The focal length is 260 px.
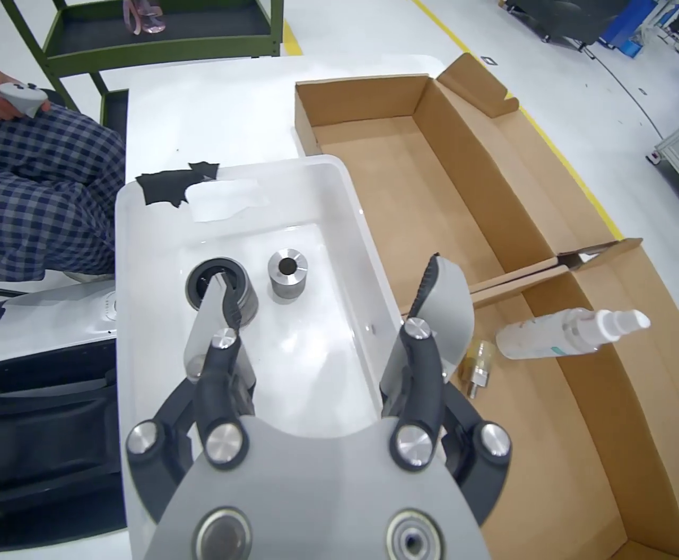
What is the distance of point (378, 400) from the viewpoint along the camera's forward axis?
24.8 cm

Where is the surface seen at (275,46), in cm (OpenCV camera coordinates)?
(-16.0, -68.7, 74.9)

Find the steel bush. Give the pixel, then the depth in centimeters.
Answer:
(287, 275), 24.0 centimeters

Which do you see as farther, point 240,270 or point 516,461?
point 516,461

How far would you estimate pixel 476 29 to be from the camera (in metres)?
2.104

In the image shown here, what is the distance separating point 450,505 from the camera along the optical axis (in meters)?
0.048

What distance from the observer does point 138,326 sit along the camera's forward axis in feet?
0.600

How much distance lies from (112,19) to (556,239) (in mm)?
1342

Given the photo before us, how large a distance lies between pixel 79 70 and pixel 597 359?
4.035 feet

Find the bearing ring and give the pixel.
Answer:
(198, 278)

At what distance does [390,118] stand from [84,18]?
3.672 feet

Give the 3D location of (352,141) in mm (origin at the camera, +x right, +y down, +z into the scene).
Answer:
(37, -196, 383)

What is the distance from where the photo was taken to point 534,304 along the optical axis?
0.301 m

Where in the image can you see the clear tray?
[365, 239]

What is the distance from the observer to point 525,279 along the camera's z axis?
24.8 cm

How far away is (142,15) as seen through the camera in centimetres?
71.2

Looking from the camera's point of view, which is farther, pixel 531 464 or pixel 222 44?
pixel 222 44

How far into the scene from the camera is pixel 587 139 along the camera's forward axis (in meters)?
1.662

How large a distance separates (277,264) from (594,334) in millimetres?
276

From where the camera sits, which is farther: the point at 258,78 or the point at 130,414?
the point at 258,78
